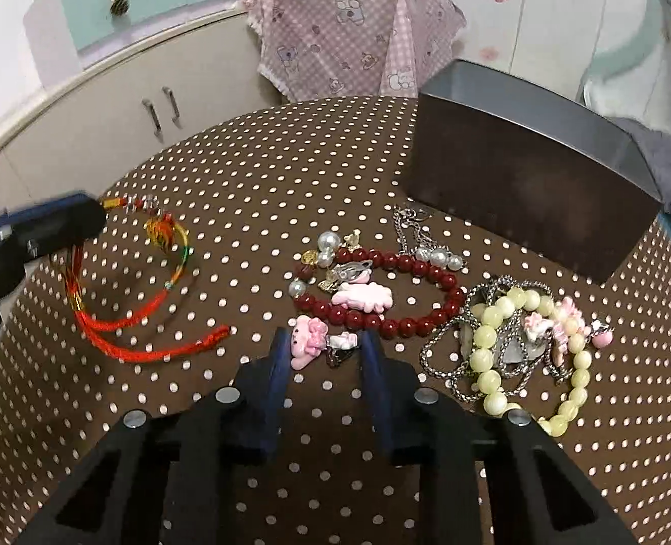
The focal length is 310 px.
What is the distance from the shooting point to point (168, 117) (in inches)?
25.05

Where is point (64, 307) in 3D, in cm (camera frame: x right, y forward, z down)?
(-16.6, 13.7, 2.4)

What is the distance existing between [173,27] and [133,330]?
86.7cm

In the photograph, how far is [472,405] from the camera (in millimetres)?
110

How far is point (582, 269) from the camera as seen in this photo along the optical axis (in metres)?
0.139

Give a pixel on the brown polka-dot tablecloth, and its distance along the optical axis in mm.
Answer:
(275, 174), 200 mm

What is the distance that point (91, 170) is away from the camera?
49.5 cm

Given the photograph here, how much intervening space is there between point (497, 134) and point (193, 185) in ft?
0.630

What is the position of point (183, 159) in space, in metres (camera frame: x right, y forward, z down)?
(-0.124, 0.222, -0.092)

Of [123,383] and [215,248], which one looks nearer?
[123,383]

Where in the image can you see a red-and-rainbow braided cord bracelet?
(143, 305)

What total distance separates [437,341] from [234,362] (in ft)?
0.287

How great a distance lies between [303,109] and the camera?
259 mm

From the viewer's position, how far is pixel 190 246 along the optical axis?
16.3cm

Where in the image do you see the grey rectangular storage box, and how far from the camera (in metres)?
(528,204), 0.136 metres

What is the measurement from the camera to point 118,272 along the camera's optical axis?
154 millimetres

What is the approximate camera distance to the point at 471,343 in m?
0.119

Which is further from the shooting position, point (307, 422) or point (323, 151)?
point (323, 151)

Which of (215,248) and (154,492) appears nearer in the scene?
(154,492)

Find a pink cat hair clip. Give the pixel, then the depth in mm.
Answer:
(308, 343), 124 mm

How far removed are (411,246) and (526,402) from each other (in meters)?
0.098
